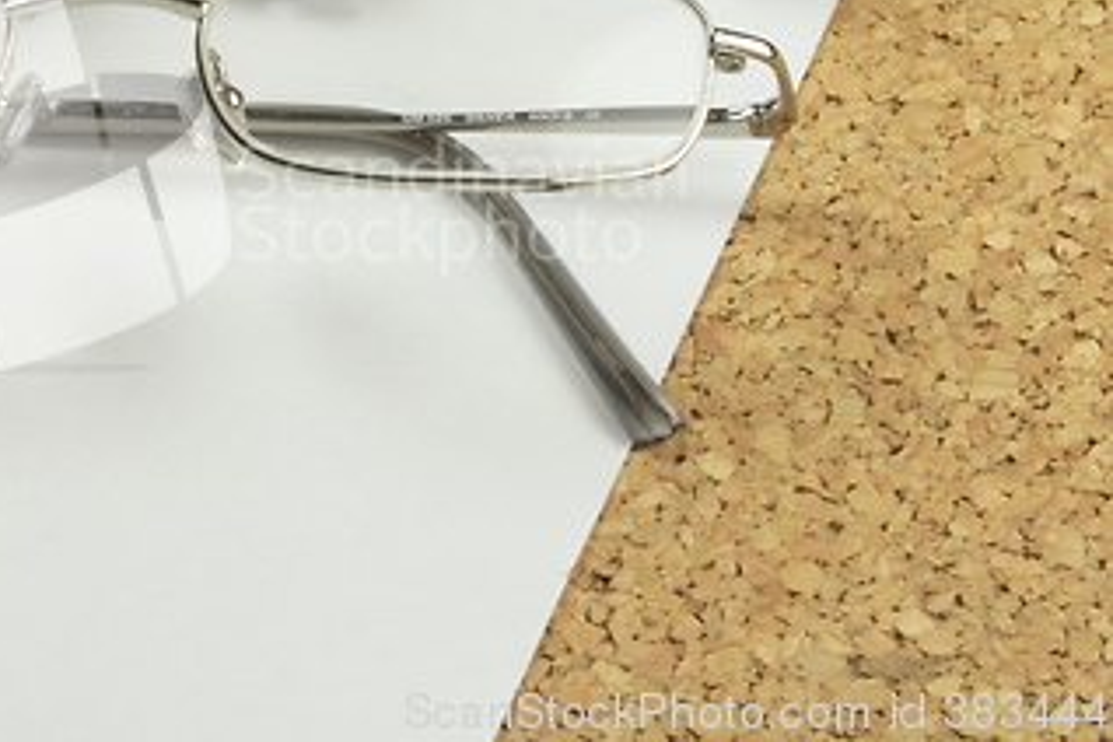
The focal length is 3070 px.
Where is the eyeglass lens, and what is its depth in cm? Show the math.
Location: (460, 61)
Opposite edges: (204, 50), (708, 71)
Size in the image = √((708 − 204)² + (71 − 50)²) = 504 px
True size ≈ 5.3 cm
Depth = focal length × true size / size in the image = 3070 × 5.3 / 504 = 32.3 cm
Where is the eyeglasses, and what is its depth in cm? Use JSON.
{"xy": [264, 85], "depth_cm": 31.7}
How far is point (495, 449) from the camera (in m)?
0.296
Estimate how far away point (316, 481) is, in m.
0.294
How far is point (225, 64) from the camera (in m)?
0.317
